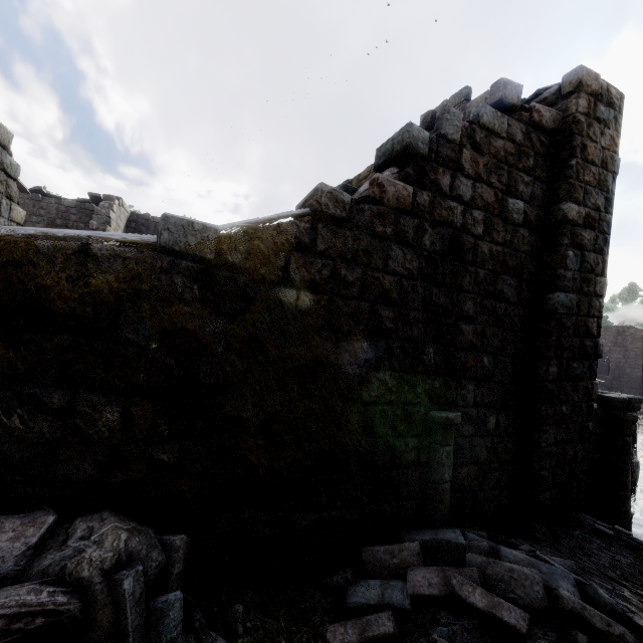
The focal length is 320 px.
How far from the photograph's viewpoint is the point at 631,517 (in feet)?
21.4

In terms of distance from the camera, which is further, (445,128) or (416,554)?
(445,128)

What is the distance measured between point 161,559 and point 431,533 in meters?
3.08

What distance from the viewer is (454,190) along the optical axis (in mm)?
4570

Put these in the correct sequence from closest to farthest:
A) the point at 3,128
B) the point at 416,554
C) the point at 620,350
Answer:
the point at 416,554, the point at 3,128, the point at 620,350

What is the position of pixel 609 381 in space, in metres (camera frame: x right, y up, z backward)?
(32.34, -6.72, -36.12)

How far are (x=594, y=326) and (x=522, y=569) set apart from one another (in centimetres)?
408

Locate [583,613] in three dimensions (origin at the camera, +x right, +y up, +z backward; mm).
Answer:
(2530, -2821, -3107)

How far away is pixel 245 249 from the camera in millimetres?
3406

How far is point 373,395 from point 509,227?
3446 millimetres

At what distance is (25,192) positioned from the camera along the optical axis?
18328 millimetres

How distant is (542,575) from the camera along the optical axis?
3.58 metres

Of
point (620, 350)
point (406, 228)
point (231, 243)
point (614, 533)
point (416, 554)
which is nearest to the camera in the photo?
point (231, 243)

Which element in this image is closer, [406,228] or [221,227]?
[221,227]

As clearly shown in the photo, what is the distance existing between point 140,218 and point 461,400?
21855mm

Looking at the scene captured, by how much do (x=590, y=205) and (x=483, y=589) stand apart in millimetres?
5776

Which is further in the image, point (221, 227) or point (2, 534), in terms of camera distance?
point (221, 227)

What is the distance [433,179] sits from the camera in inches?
174

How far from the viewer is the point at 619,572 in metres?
4.12

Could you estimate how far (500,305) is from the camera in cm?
497

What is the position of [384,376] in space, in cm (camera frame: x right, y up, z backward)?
(81, -70, -412)

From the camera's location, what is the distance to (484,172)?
479cm

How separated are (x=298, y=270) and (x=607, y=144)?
5.96 meters
